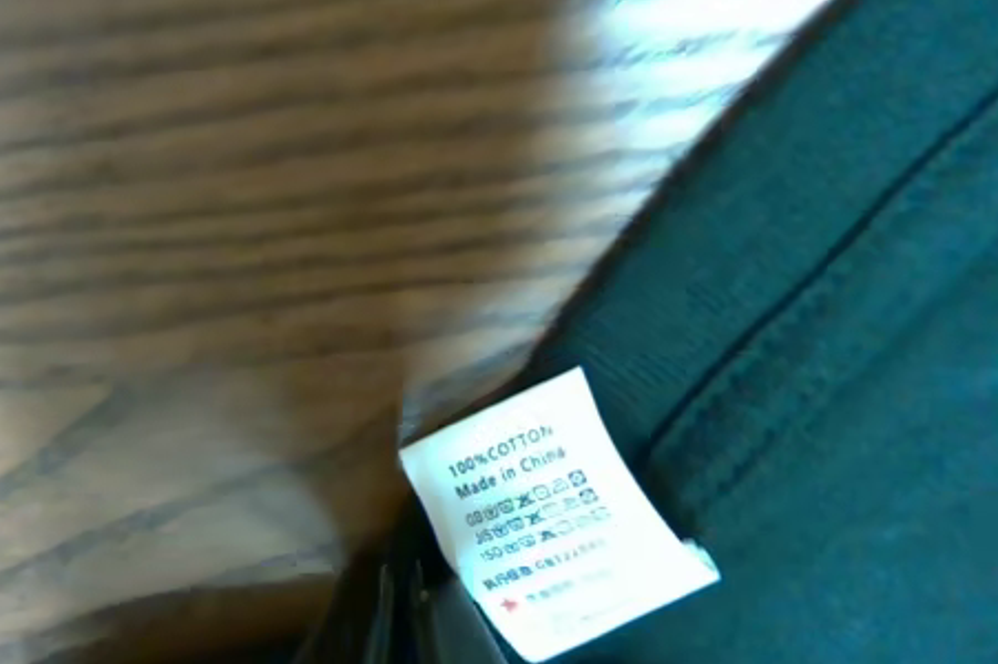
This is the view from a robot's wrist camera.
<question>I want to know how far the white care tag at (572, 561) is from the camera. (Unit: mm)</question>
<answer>86 millimetres</answer>
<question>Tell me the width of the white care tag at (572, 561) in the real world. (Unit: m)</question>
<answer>0.024 metres</answer>
